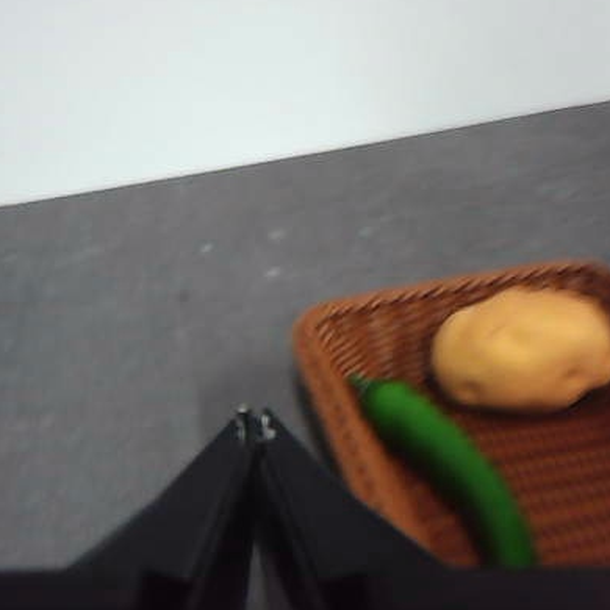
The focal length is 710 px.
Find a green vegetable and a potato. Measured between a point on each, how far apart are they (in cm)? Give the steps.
Green vegetable: at (415, 429), depth ≈ 34.4 cm
Potato: at (526, 351), depth ≈ 35.6 cm
Difference in the image plane ≈ 6.9 cm
Depth difference = 35.6 - 34.4 = 1.2 cm
Distance = √(difference in the image plane² + depth difference²) = √(6.9² + 1.2²) = 7.0 cm
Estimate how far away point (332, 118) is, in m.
0.823
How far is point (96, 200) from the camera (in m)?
0.781
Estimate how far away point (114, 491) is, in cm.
39.4
